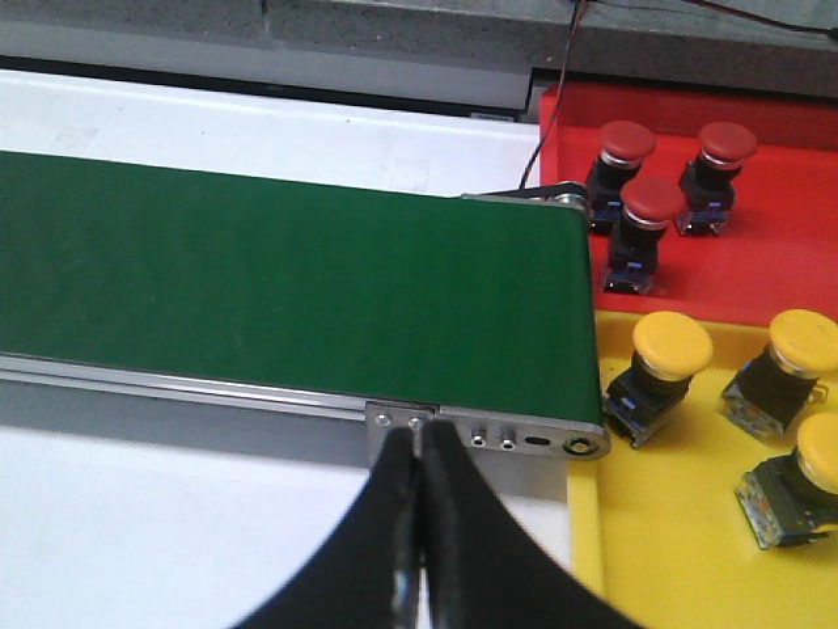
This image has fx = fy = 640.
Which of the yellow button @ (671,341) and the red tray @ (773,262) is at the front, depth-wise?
yellow button

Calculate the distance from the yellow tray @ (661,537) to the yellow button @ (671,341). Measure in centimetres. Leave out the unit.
10.1

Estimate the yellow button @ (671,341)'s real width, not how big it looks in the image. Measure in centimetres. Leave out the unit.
3.6

